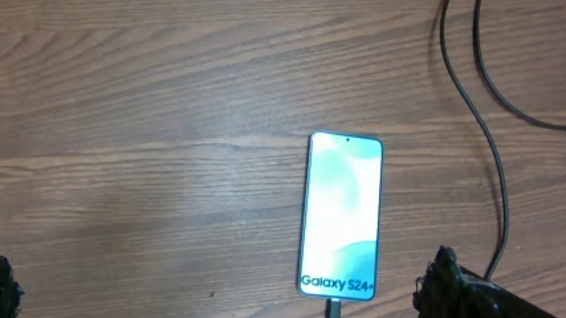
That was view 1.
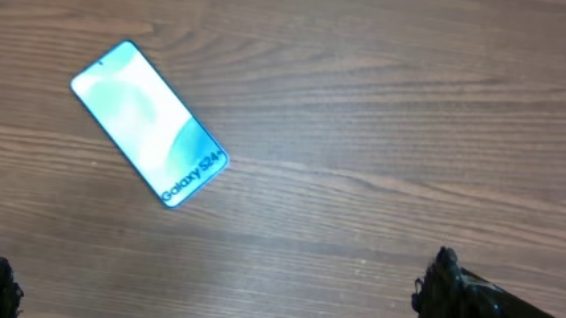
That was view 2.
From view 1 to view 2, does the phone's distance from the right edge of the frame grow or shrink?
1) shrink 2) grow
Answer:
2) grow
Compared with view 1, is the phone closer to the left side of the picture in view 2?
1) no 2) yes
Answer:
2) yes
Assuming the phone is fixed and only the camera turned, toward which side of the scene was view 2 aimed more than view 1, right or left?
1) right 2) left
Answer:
1) right
